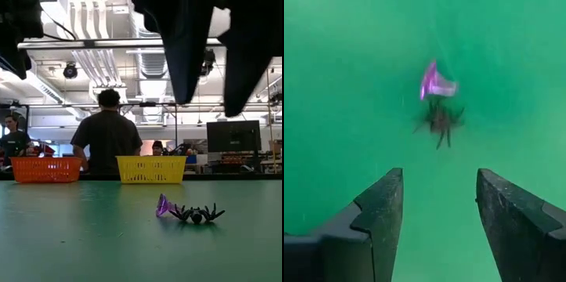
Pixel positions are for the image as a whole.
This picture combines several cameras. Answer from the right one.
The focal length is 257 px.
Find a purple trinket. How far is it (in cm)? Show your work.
Location: (435, 81)
Edges: (434, 60), (439, 95)
Size in pixels = sqrt((439 - 434)**2 + (95 - 60)**2) = 35 px
Physical size ~ 2.1 cm
Depth = focal length * physical size / size in pixels = 257 * 2.1 / 35 = 15.4 cm
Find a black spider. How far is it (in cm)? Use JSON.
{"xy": [441, 119], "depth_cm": 16.5}
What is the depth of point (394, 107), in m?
0.167
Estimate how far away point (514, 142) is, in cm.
16.4
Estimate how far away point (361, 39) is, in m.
0.156
